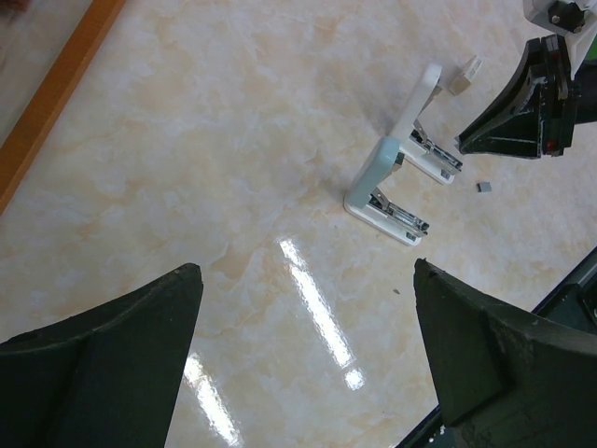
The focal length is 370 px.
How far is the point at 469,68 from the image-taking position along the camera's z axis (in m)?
0.504

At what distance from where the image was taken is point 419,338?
1.342ft

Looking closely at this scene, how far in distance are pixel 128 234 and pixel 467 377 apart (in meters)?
0.289

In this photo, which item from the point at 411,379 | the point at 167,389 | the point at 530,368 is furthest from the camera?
the point at 411,379

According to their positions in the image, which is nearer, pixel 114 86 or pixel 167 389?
pixel 167 389

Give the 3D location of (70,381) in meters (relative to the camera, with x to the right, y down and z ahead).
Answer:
(-0.045, 0.030, 0.069)

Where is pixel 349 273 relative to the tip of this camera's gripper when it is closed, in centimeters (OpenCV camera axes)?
(4.8, 3.3, 24.0)

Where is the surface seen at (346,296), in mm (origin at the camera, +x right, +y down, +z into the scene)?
(45, 75, 383)

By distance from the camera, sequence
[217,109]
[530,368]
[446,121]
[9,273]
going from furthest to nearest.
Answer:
1. [446,121]
2. [217,109]
3. [9,273]
4. [530,368]

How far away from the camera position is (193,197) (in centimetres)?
33.9

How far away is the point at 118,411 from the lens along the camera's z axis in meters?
0.086

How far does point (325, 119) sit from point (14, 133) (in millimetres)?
289

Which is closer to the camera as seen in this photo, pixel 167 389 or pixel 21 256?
pixel 167 389

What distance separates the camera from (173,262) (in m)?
0.320

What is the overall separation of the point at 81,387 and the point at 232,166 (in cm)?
30.3

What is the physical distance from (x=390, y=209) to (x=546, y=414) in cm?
33.7

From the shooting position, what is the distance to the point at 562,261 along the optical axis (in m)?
0.545

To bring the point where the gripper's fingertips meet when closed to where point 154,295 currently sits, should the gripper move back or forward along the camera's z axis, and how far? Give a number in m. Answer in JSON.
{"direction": "back", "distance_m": 0.042}

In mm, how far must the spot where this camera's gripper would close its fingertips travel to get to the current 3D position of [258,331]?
209

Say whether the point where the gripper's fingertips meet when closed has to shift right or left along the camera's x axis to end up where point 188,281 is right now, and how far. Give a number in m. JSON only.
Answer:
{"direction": "left", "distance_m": 0.043}

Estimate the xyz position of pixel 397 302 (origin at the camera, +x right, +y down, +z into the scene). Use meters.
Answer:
(0.106, 0.088, 0.407)

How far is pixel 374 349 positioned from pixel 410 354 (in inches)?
1.90

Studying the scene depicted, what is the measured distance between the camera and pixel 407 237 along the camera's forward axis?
0.421 metres

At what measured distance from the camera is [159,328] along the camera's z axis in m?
0.109

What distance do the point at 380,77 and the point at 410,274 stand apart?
256 mm

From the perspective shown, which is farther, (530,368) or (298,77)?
(298,77)

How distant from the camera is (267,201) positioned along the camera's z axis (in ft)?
1.210
